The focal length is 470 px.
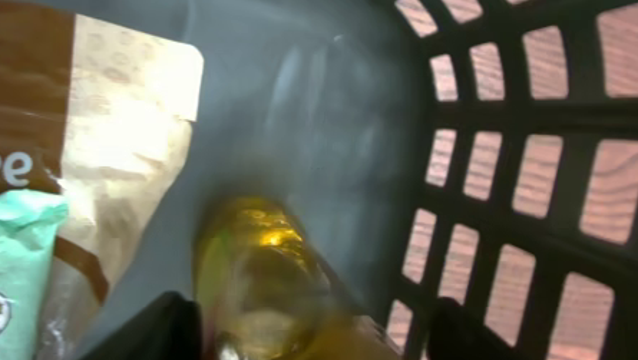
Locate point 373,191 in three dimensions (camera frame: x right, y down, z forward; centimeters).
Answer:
(2.1, 0.4, 18.4)

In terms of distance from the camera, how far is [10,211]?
0.401 ft

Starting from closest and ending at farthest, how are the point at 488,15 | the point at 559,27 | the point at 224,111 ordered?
the point at 559,27 → the point at 488,15 → the point at 224,111

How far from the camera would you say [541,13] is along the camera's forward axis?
0.398 feet

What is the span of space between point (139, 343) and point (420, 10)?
14.0 centimetres

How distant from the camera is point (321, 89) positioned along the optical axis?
17.8 cm

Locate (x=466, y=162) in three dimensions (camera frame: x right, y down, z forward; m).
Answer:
(0.051, -0.006, 0.162)

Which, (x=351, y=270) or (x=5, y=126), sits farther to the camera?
(x=351, y=270)

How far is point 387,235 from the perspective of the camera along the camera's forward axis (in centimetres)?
18.6

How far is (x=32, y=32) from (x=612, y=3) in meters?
0.157

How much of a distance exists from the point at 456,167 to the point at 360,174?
37 millimetres

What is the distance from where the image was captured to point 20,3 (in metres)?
0.137

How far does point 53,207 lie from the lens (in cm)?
12.9

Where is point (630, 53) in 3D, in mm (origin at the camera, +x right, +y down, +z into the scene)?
(168, -68, 250)

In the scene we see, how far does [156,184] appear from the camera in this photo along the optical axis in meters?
0.161

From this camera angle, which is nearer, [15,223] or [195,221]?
[15,223]

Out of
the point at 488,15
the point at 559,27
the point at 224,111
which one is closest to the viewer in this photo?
the point at 559,27

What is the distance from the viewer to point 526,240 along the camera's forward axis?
131mm

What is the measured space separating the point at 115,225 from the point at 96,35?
62mm

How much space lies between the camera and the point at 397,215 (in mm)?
185

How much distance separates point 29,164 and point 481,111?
5.48 inches

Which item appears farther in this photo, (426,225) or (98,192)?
(426,225)
